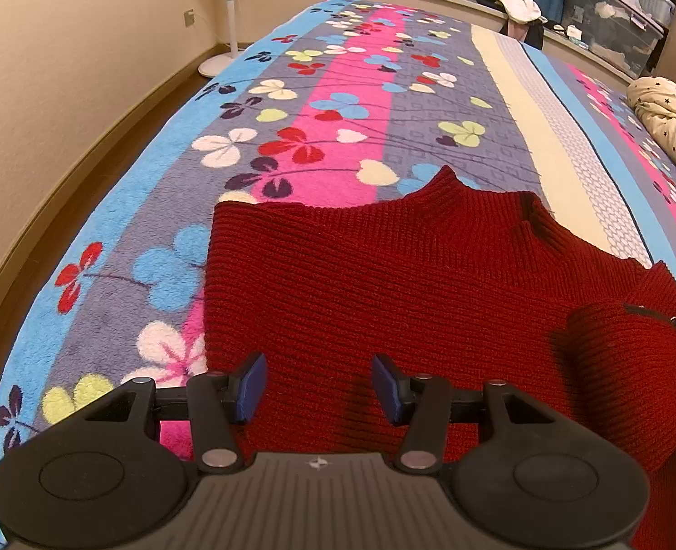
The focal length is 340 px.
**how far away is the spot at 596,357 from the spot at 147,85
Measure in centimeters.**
roughly 168.1 cm

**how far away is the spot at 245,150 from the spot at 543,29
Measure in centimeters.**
roughly 185.6 cm

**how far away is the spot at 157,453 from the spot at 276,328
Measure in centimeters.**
roughly 13.8 cm

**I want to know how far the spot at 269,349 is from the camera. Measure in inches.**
roughly 7.3 in

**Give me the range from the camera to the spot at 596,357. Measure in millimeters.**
roughly 179 mm

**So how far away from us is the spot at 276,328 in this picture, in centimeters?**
roughly 19.3 cm

